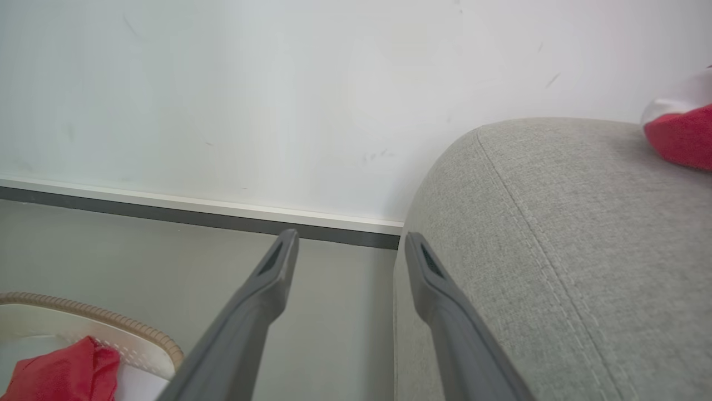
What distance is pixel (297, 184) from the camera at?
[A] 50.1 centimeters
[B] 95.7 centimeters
A
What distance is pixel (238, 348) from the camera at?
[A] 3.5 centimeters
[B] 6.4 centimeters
B
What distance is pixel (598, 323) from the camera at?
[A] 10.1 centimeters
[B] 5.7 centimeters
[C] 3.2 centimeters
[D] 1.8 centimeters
A
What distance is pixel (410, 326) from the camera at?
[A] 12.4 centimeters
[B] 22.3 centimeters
B
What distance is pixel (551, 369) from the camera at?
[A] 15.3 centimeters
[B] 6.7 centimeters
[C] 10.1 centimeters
C
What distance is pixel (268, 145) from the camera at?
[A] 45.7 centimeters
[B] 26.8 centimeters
A
